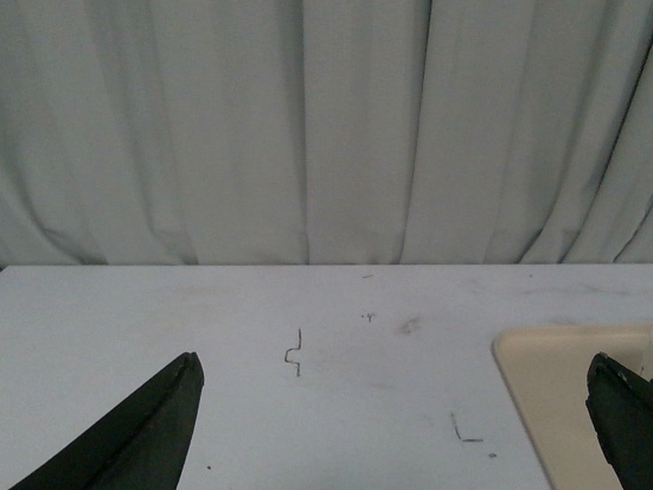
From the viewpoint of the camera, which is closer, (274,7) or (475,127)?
(274,7)

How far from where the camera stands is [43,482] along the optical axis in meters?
0.07

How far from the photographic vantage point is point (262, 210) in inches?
22.05

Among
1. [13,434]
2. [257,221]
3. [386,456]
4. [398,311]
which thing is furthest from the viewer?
[257,221]

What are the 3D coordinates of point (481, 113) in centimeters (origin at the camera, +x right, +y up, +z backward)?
(16.1, 13.6, -48.7)

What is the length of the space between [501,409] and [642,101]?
354 millimetres

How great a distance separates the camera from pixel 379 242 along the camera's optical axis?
0.59 meters

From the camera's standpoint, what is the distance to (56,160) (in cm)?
52.7

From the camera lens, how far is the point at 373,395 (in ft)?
1.39

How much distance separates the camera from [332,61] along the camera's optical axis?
455 millimetres

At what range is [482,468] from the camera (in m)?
0.36

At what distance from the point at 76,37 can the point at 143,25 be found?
0.199 feet

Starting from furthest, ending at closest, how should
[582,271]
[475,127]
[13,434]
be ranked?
[582,271], [475,127], [13,434]

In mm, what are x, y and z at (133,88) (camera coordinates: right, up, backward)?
(-193, 157, -482)

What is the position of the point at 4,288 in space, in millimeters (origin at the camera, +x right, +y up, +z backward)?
(-395, -54, -588)

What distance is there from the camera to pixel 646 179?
0.53m

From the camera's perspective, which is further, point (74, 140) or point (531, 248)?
point (531, 248)

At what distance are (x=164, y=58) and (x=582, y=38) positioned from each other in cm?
40.8

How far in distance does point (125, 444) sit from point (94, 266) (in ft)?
2.05

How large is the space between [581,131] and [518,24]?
14.2cm

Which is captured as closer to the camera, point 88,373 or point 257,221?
point 88,373

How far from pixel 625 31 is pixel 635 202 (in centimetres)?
20.5

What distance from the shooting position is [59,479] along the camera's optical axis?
0.213ft
